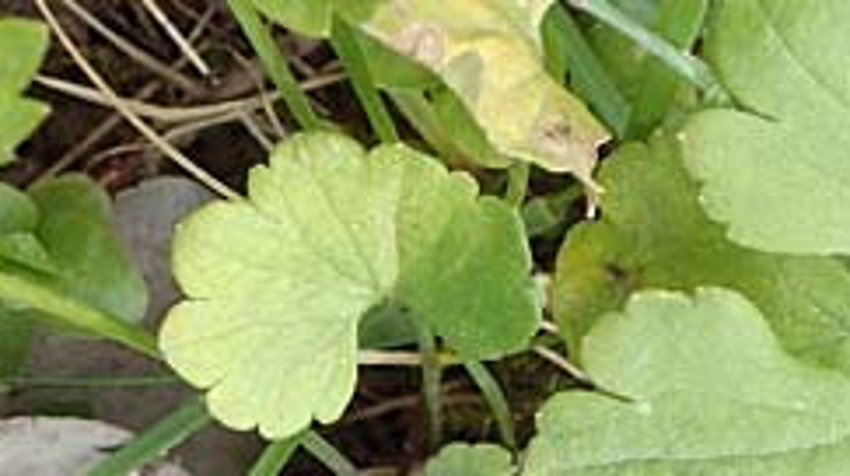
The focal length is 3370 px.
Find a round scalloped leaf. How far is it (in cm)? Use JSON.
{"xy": [337, 274], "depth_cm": 23.3}
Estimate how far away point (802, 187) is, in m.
0.230
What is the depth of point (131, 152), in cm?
27.8
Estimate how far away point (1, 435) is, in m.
0.266
